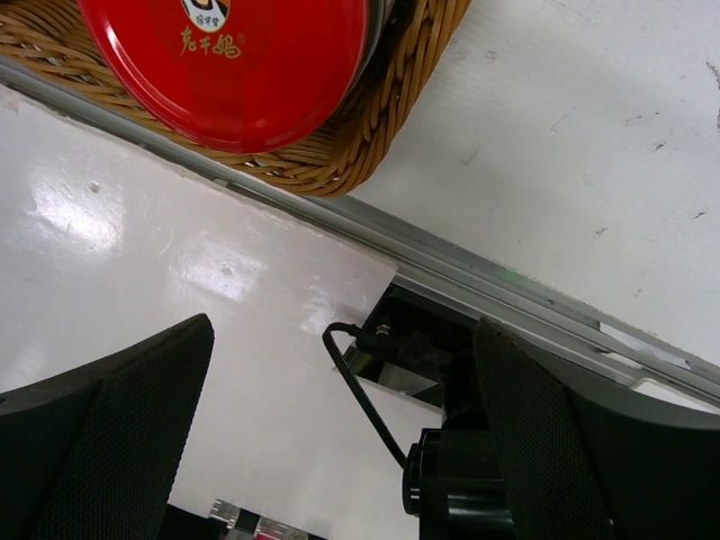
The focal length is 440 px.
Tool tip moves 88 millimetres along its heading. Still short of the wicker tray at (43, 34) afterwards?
Yes
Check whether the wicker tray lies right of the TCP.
No
